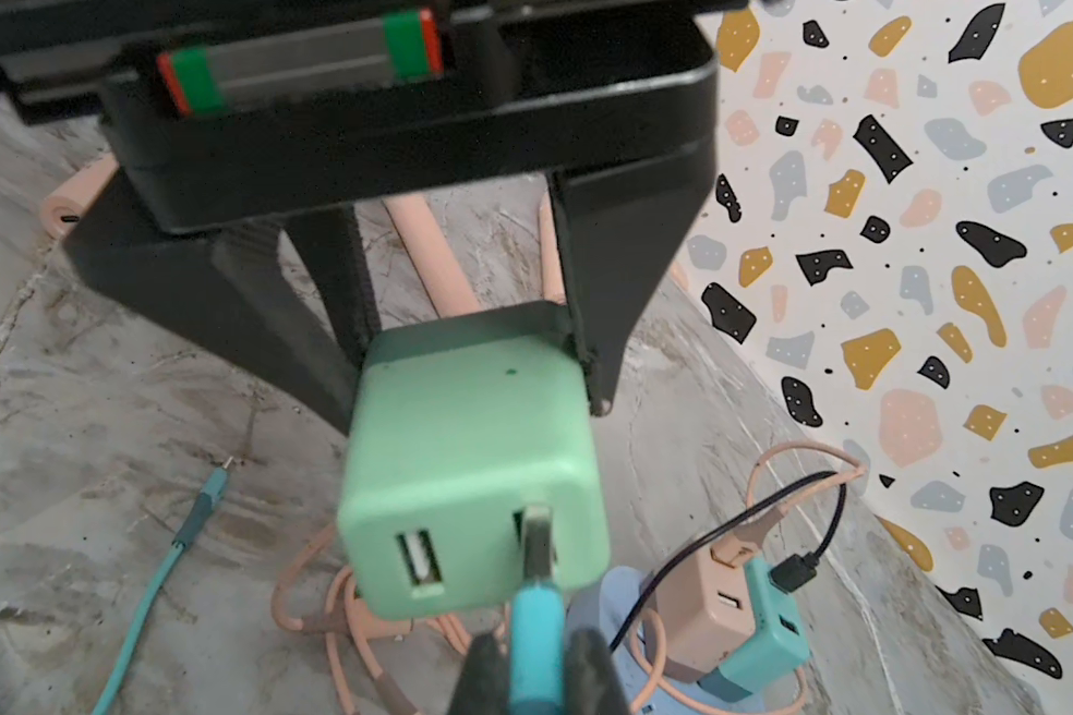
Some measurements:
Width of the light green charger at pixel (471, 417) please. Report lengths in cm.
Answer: 3.8
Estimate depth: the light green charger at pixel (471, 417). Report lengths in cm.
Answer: 11.7
